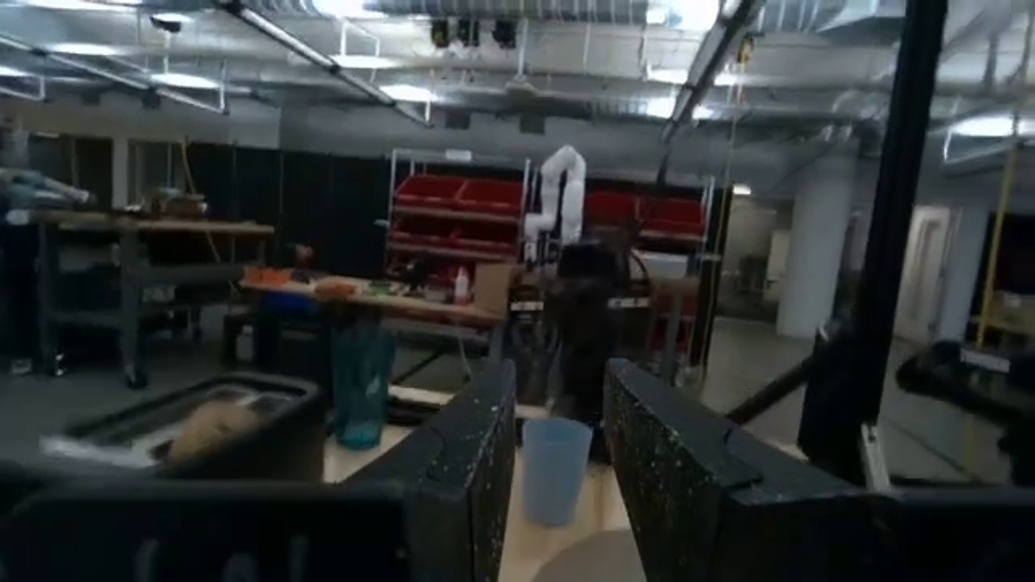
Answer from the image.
If a tool sweeps the teal tumbler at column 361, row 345 leftward in the camera image, does the teal tumbler get closer to the light blue cup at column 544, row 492? no
A speaker who always confuses left and right asks for 'the right one' of the teal tumbler and the light blue cup in this picture. Which do they actually want, the teal tumbler or the light blue cup? the teal tumbler
In a top-to-bottom list of what's in the photo, would the light blue cup be placed ahead of the teal tumbler? no
